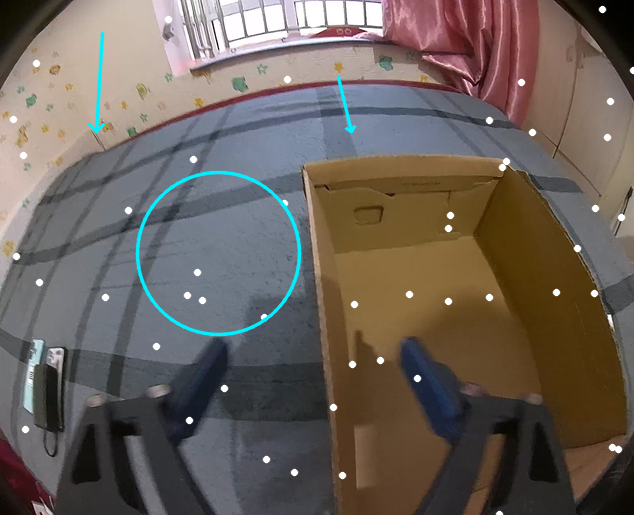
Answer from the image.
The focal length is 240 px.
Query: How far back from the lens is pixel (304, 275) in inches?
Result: 10.5
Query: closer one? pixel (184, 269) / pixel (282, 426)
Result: pixel (282, 426)
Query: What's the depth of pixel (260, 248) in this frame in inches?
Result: 11.6
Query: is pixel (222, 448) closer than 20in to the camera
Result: yes
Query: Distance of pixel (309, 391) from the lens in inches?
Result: 7.7
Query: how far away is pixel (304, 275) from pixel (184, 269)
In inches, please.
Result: 6.5
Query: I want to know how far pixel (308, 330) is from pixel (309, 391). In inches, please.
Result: 2.3
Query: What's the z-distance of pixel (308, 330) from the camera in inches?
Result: 9.0
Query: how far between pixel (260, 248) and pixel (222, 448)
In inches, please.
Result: 9.0
